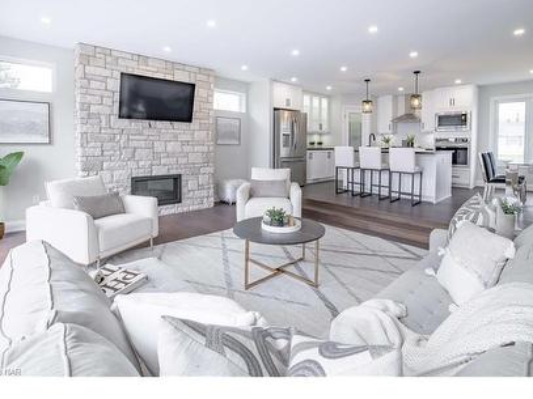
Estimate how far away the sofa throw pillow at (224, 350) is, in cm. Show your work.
Endpoints: (158, 346), (290, 347)
Actual size ~ 29.4 cm
Size in the image = sqrt((290 - 158)**2 + (347 - 346)**2) = 132 px
Focal length ~ 300 px
Distance from the camera = focal length * actual size / size in the image = 300 * 29.4 / 132 = 66.8 cm
